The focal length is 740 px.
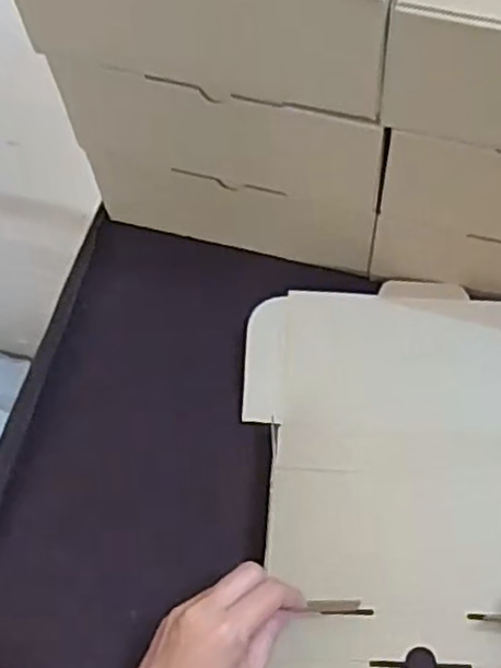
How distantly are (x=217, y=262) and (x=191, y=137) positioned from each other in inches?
3.91

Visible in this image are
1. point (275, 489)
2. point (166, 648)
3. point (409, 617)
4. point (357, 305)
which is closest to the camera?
point (166, 648)

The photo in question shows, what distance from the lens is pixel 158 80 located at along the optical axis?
0.485m

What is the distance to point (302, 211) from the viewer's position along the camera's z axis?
0.537 metres

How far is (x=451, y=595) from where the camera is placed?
17.66 inches

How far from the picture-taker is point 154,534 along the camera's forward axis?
1.642 feet

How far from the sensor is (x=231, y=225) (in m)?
0.566

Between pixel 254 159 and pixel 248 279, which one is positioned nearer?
pixel 254 159

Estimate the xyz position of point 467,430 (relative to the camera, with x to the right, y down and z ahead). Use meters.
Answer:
(0.152, 0.068, 0.501)

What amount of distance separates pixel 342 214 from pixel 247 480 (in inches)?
7.71

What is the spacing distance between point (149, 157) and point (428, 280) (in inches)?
8.38

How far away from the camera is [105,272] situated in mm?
577

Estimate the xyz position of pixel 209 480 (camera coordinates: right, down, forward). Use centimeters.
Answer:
(-2.8, 10.6, 52.1)

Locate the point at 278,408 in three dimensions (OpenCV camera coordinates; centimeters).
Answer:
(2.1, 5.4, 52.1)

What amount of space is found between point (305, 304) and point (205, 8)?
19.8 centimetres

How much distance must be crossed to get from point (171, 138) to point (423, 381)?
23.1 cm

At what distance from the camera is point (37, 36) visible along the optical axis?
481mm

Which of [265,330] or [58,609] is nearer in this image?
[58,609]

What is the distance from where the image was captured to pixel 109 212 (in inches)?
24.34

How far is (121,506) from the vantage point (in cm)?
50.0

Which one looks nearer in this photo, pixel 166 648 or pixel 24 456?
pixel 166 648

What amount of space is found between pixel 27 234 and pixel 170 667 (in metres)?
1.084

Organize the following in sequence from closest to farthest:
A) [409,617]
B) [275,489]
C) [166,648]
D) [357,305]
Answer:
[166,648]
[409,617]
[275,489]
[357,305]
